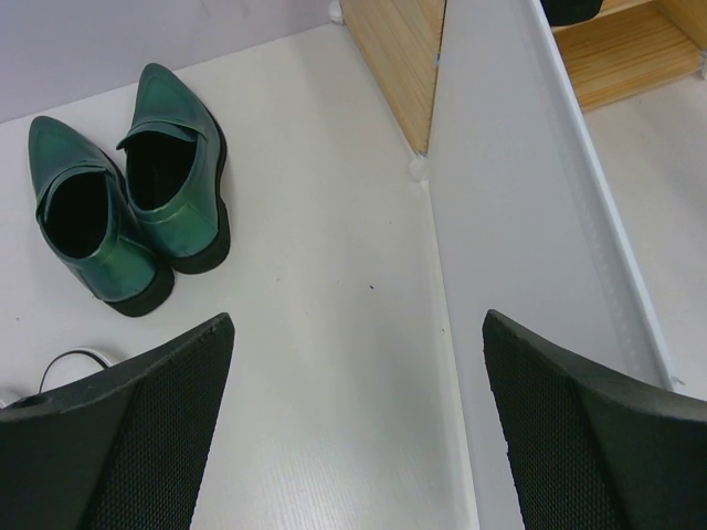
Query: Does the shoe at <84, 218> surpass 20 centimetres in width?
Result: No.
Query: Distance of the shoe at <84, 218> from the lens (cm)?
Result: The shoe at <84, 218> lies at roughly 44.9 centimetres from the camera.
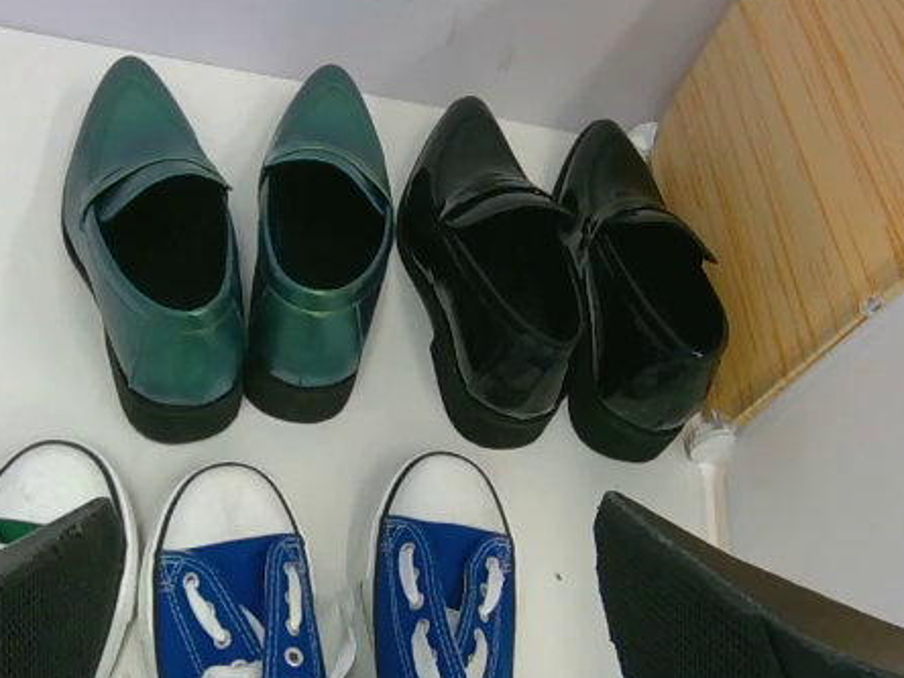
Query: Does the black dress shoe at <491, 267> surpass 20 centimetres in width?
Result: No.
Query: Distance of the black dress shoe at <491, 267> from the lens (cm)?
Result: The black dress shoe at <491, 267> lies at roughly 51.3 centimetres from the camera.
